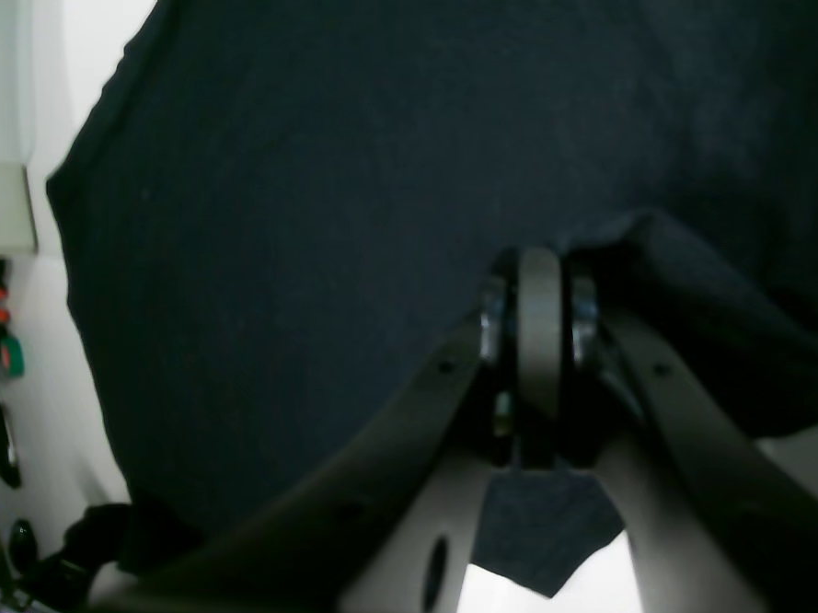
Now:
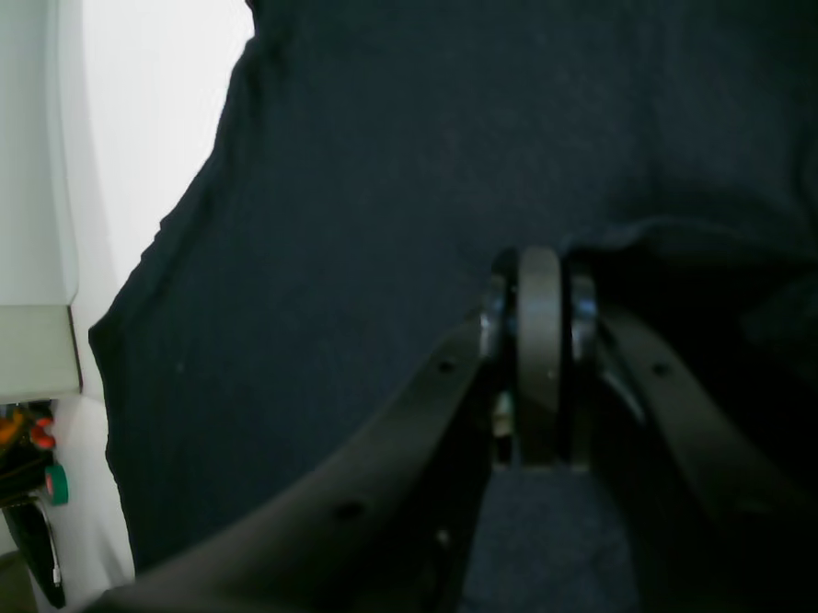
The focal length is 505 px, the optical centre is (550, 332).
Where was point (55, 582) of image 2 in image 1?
[10, 461]
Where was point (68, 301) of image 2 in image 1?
[24, 159]
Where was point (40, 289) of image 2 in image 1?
out of view
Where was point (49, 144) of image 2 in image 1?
out of view
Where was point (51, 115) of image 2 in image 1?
out of view
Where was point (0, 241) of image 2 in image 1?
out of view
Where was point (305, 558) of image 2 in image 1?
on the gripper
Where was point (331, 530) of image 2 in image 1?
on the gripper
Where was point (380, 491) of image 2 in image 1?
on the gripper
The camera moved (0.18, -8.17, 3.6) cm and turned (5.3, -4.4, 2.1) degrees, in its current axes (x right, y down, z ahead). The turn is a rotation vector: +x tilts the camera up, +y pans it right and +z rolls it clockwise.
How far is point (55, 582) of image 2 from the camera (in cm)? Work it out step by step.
In image 1: (10, 461)
Lens distortion: too large to triangulate
Estimated depth ~ 69.5 cm
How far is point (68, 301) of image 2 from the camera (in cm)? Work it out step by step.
In image 1: (24, 159)
Lens distortion: too large to triangulate
Estimated depth ~ 56.3 cm
